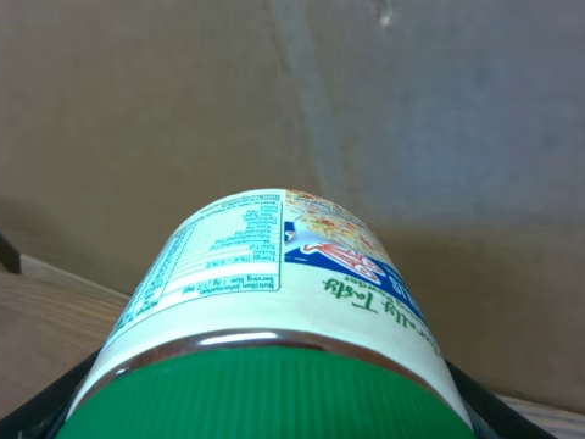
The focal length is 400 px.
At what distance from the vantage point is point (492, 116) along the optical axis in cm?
15.1

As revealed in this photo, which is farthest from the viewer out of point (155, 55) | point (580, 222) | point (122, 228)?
point (122, 228)

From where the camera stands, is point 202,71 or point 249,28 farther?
point 202,71

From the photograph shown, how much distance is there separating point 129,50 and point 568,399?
31.2 cm

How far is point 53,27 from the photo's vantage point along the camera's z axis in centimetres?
23.6

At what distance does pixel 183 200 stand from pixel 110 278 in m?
0.248

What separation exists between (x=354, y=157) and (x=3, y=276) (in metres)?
0.581

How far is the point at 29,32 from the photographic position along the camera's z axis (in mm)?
251

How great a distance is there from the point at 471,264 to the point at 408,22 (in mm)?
117

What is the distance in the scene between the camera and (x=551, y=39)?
129 mm

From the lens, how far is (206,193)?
263 mm

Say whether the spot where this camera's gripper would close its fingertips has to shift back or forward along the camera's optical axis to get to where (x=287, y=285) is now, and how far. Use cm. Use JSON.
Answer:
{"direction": "back", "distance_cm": 2.8}

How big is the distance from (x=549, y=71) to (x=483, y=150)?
3.5 centimetres

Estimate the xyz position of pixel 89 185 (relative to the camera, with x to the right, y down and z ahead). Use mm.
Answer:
(-183, -30, 345)

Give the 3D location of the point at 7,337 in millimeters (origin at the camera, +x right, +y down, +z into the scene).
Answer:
(-318, 132, 422)

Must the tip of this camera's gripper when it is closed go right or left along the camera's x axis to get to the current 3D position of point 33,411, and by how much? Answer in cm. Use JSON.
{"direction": "left", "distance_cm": 3.5}

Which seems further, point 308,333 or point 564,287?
point 564,287

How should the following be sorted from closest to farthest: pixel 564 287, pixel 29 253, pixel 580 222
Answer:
pixel 580 222 → pixel 564 287 → pixel 29 253

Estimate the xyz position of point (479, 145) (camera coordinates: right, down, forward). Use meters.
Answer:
(0.074, -0.029, 0.161)

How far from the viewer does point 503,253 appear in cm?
18.6

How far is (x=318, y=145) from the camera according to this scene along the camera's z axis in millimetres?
195

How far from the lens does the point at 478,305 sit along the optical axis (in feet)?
0.700

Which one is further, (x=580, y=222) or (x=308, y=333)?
(x=580, y=222)

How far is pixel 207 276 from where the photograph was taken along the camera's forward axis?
7.1 centimetres

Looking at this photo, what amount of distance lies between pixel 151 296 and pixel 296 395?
3.7 centimetres

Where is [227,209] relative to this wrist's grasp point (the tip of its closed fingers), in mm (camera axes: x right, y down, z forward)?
(-11, -37, 1)

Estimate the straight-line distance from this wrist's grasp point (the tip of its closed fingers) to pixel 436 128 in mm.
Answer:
118
